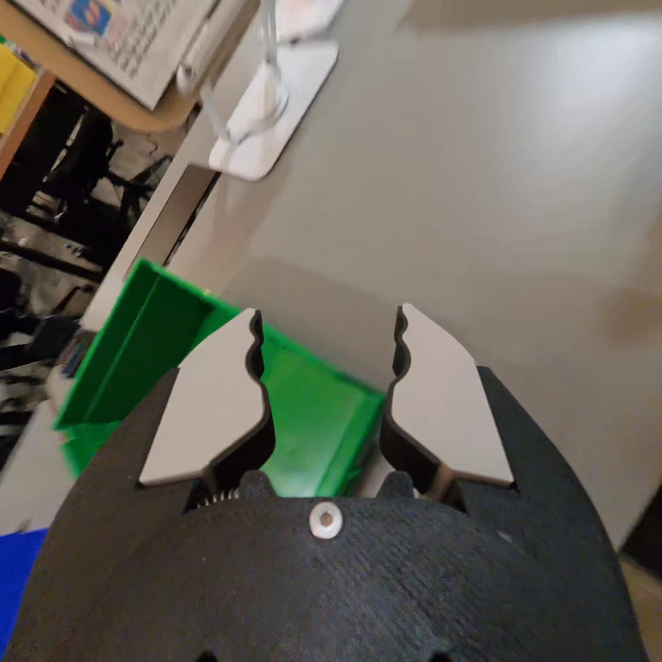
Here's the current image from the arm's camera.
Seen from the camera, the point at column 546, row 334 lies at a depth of 8 inches.
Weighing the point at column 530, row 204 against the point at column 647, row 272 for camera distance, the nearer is the point at column 647, row 272.
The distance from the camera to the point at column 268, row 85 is 17 inches.
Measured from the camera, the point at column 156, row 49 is 10 inches away.
